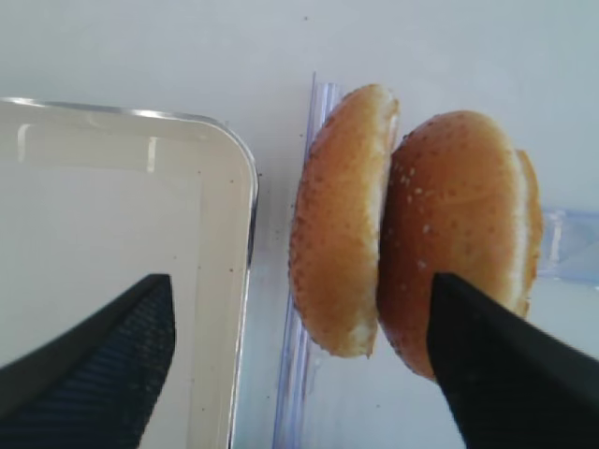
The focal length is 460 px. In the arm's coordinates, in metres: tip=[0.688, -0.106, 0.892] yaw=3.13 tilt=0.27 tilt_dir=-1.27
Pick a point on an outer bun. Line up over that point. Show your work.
Outer bun: pixel (459, 234)
Going straight down, the gripper lands at: (303, 290)
Offset right in the image ~ 0.043 m
Offset up in the image ~ 0.018 m
Image right, in the arm's axes = (cos(yaw), sin(yaw)) = (cos(3.13), sin(3.13)) = (-1.000, 0.012)
Image up, in the arm's axes = (-sin(yaw), cos(yaw)) = (-0.012, -1.000)
Move = offset right * image right + offset up * image up = 0.043 * (-1.000, 0.012) + 0.018 * (-0.012, -1.000) = (-0.043, -0.017) m
Target = tip + move = (0.688, -0.106) + (-0.043, -0.017) = (0.645, -0.123) m
Distance to move = sqrt((-0.043)**2 + (-0.017)**2) = 0.046 m
Lined up to begin with (within 0.02 m)? 0.046 >= 0.02, so no
